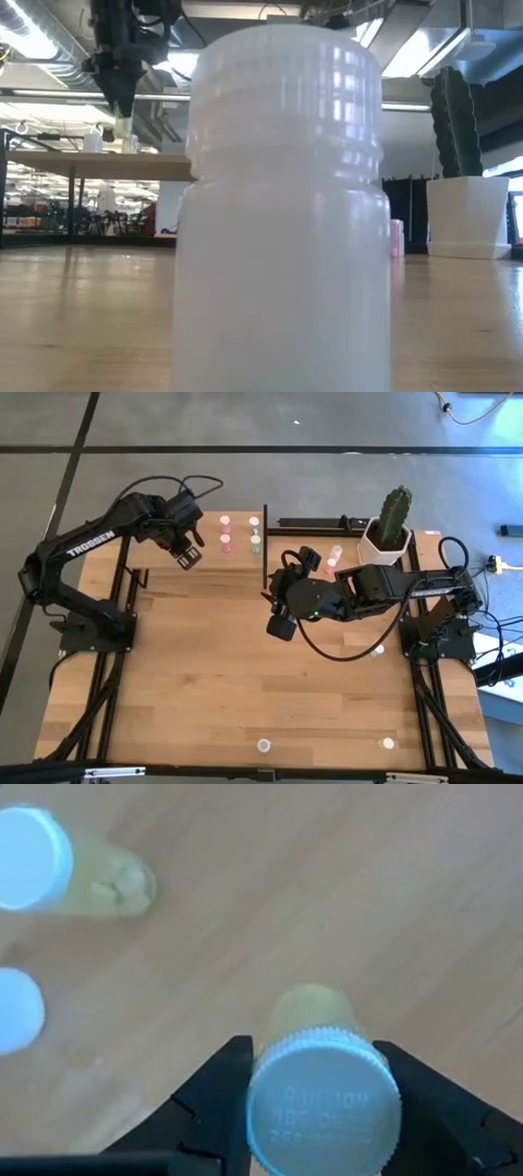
the small bottle located at column 315, row 1101 camera depth:
8 cm.
depth reading for point column 8, row 831:
13 cm.
distance from the small bottle located at column 315, row 1101 to point column 62, row 972:
14 cm.
